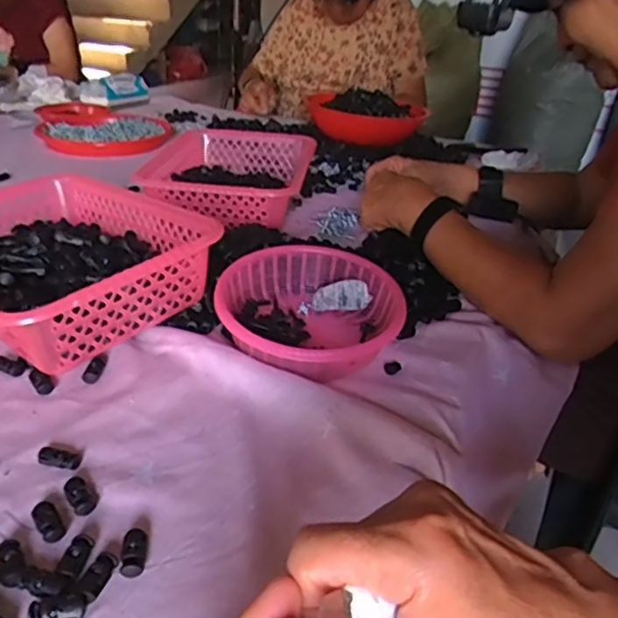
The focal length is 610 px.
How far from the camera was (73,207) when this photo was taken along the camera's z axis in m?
0.692

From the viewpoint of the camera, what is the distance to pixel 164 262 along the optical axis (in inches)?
19.86

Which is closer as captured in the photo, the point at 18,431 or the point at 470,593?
the point at 470,593

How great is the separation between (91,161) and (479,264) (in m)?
0.680

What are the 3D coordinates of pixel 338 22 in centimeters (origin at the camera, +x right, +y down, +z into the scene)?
(6.5, -63.1, 134.3)

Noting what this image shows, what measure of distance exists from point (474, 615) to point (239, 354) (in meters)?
0.333

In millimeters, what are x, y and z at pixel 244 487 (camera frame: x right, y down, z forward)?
(-43, 120, 412)

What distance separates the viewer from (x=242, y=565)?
1.183ft

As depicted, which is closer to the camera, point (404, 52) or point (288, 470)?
point (288, 470)

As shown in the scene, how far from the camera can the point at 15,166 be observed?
0.953 meters

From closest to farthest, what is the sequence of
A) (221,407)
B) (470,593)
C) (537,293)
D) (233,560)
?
1. (470,593)
2. (233,560)
3. (221,407)
4. (537,293)

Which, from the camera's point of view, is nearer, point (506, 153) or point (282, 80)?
point (506, 153)

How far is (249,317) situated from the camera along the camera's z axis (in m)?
0.573

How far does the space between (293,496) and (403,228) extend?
383 mm

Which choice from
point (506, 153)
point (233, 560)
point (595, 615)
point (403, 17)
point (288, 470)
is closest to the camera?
point (595, 615)

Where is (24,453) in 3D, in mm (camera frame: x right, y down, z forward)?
(-198, 101, 424)

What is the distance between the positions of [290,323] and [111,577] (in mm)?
286

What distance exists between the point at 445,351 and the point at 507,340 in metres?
0.074

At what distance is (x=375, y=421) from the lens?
0.456 m

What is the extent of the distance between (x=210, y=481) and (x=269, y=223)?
410 millimetres

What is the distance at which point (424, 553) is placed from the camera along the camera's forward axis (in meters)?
0.209

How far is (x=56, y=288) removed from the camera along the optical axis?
522 mm

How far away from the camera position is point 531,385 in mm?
591
